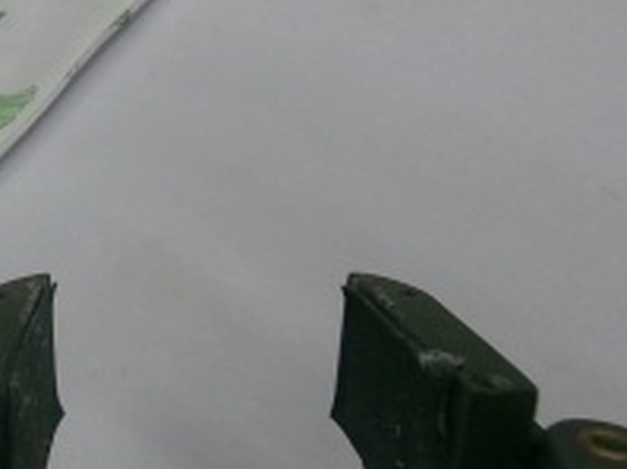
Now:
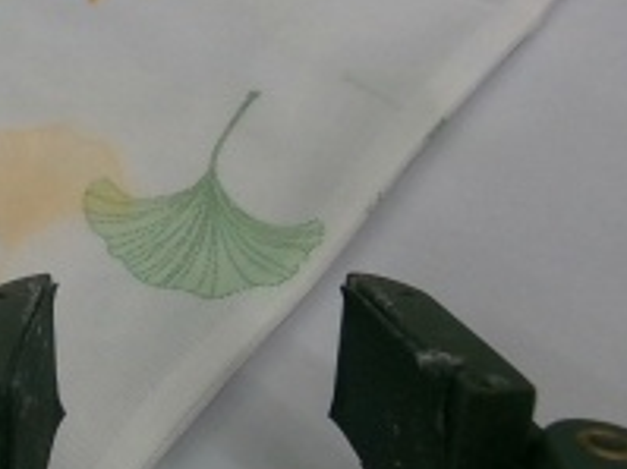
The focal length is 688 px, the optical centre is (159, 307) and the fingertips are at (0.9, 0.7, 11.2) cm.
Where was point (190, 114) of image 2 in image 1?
out of view
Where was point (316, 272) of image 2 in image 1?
[30, 118]
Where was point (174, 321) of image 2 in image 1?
out of view
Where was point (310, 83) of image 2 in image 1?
[42, 2]
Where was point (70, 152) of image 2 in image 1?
out of view
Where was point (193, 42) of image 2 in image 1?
out of view
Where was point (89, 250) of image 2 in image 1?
out of view
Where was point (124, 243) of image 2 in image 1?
out of view
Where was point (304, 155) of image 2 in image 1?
[31, 47]
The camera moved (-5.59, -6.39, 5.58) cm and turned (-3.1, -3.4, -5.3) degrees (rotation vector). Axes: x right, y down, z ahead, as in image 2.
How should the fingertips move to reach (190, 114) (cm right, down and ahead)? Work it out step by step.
Same point in image 1: out of view, so can't triangulate
Estimated depth: about 17.7 cm
Right of the camera = (x - centre x) * depth / focal length = (190 - 159) * 17.7 / 688 = 0.8 cm
Down from the camera = (y - centre y) * depth / focal length = (114 - 307) * 17.7 / 688 = -5.0 cm
From the fingertips = (right, down, depth) - fingertips = (0.8, -5.0, 17.7) - (0.9, 0.7, 11.2) = (-0.1, -5.7, 6.5) cm
Between the fingers? no
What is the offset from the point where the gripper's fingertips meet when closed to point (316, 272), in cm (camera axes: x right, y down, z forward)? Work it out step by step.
Same point in image 1: (30, 118)
Lens distortion: small
Without the rotation = (30, 118) rotated by (3.1, 3.4, 5.3) degrees = (90, 70)
Shift in x = 90 - 316 = -226 px
Pixels from centre = 90 - 159 = -69 px
Depth = (focal length * move right - pixels from centre * move ahead) / shift = (688 * (-5.59) - (-69) * 5.58) / (-226) = (-3845.92 - (-385.02)) / (-226) = -3460.9 / (-226) = 15.3 cm
Right of the camera = (x - centre x) * depth / focal length = (316 - 159) * 15.3 / 688 = 3.5 cm
Down from the camera = (y - centre y) * depth / focal length = (272 - 307) * 15.3 / 688 = -0.8 cm
From the fingertips = (right, down, depth) - fingertips = (3.5, -0.8, 15.3) - (0.9, 0.7, 11.2) = (2.6, -1.5, 4.1) cm
Between the fingers? no
